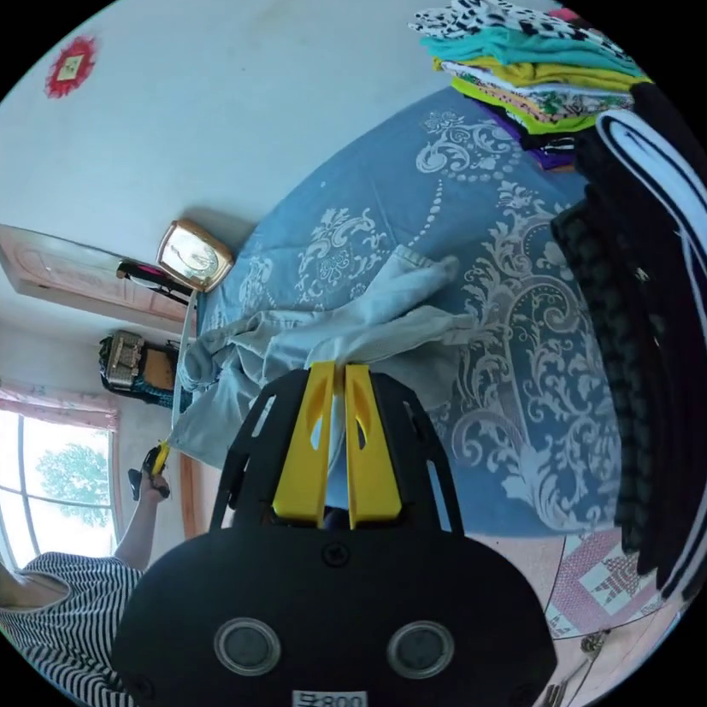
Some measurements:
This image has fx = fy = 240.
Seen from the camera, of the spot at (224,167) and the spot at (221,276) the further one is the spot at (221,276).
The distance of the spot at (161,321) from the spot at (150,292) is about 54.0 centimeters.
Of the spot at (150,292) and the spot at (438,249), the more distant from the viewpoint is the spot at (150,292).
The distance between the lens and the spot at (324,171) is 61.2 centimeters.
The spot at (221,276) and the spot at (224,167) are 50.9 centimeters apart.
The spot at (162,358) lies at roughly 194.1 centimeters from the camera.
Relative to the camera, the spot at (161,321) sits at a depth of 169.2 centimeters.
